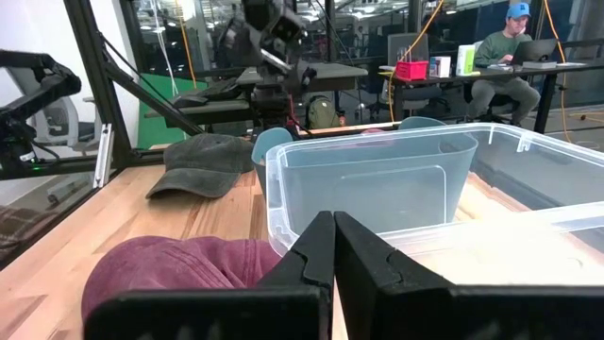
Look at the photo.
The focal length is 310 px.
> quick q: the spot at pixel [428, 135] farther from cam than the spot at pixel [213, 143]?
No
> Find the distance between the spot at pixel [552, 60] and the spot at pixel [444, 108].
They're about 1.00 meters apart.
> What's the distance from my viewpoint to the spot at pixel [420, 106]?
I'd say 3.26 meters.
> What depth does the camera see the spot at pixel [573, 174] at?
Looks like 0.26 meters.
